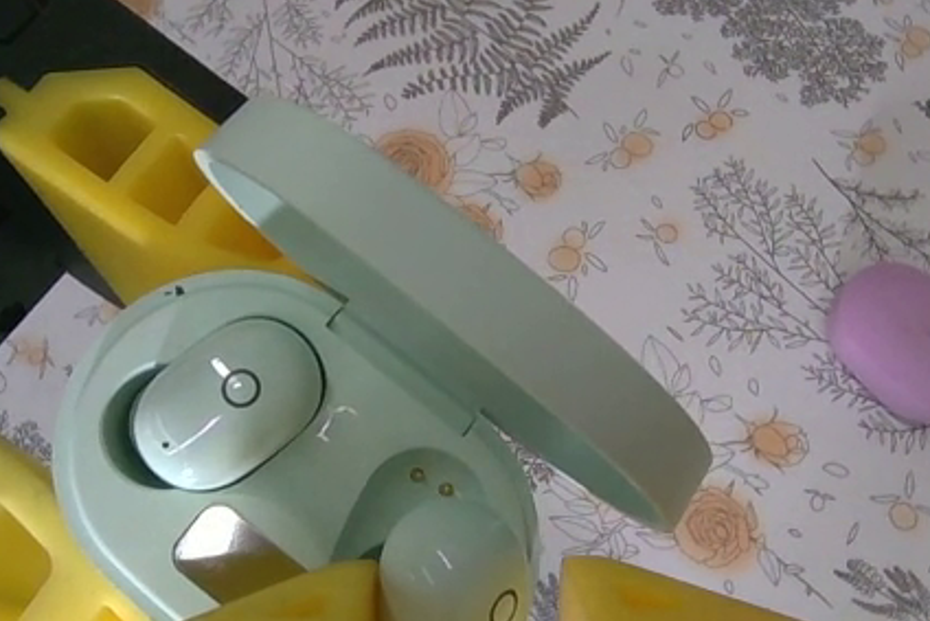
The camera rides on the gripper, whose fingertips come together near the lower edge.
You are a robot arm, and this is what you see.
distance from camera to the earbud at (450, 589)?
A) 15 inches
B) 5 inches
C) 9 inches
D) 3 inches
D
